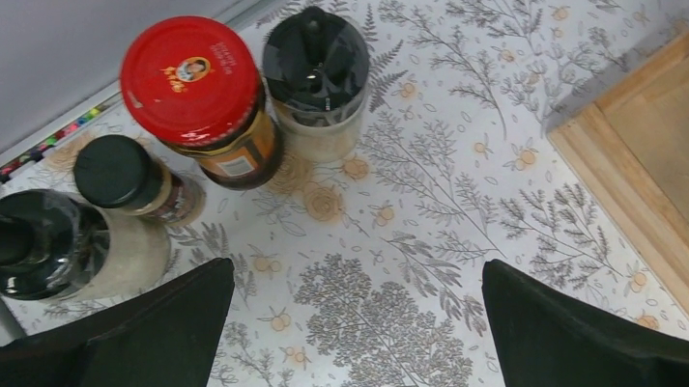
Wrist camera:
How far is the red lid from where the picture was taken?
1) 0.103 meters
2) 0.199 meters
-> 2)
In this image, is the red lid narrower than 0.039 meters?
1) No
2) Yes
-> 1)
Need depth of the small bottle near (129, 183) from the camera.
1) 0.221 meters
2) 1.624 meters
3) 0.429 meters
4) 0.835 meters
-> 1)
